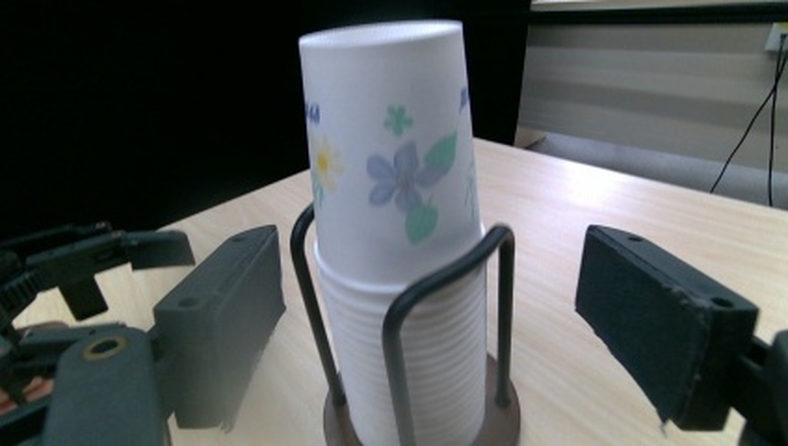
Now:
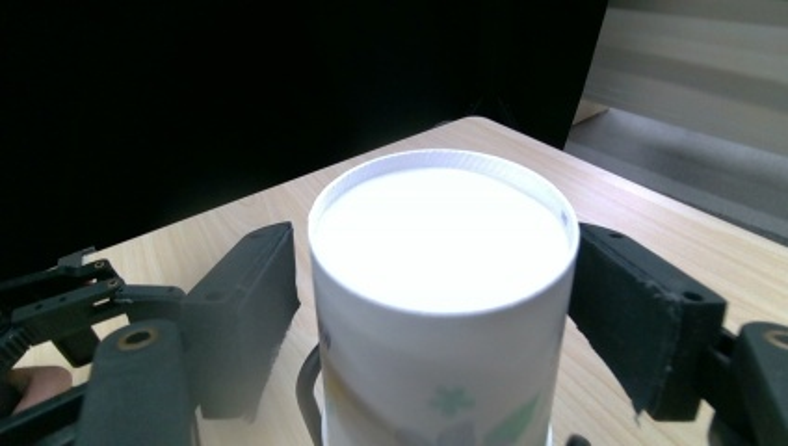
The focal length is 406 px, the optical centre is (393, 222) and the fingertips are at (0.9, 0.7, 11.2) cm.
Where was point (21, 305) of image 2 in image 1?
[34, 253]
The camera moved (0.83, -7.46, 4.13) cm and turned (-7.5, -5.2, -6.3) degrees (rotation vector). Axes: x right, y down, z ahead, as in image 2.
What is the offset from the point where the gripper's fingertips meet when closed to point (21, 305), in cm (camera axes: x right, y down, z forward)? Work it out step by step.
In image 1: (34, 253)
Lens distortion: small
With the camera's turn undone = (34, 253) rotated by (7.5, 5.2, 6.3) degrees = (95, 164)
Shift in y = 164 − 305 = -141 px
Pixels from centre = 164 − 222 = -58 px
Depth = (focal length × move down − pixels from centre × move ahead) ÷ shift = (406 × (-7.46) − (-58) × 4.13) ÷ (-141) = (-3028.76 − (-239.54)) ÷ (-141) = -2789.22 ÷ (-141) = 19.8 cm
Right of the camera ≈ -18.3 cm
Down from the camera ≈ 4.1 cm
From the fingertips = (right, down, depth) − fingertips = (-18.3, 4.1, 19.8) − (0.9, 0.7, 11.2) = (-19.2, 3.4, 8.6) cm
Between the fingers? no
